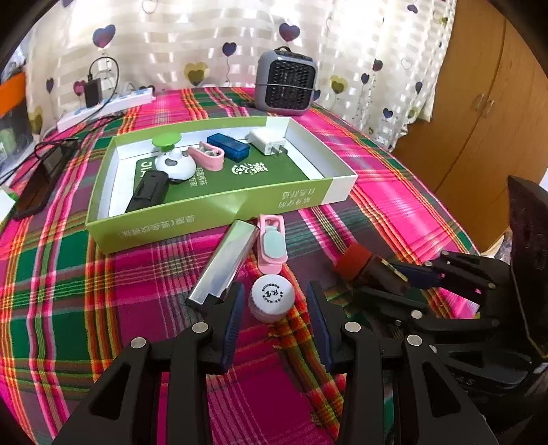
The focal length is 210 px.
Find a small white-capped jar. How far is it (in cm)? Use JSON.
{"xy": [272, 301], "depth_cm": 11.6}
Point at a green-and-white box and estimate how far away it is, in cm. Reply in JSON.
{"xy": [212, 219], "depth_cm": 15.3}
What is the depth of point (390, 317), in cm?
11.1
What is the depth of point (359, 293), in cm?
13.0
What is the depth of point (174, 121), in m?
0.285
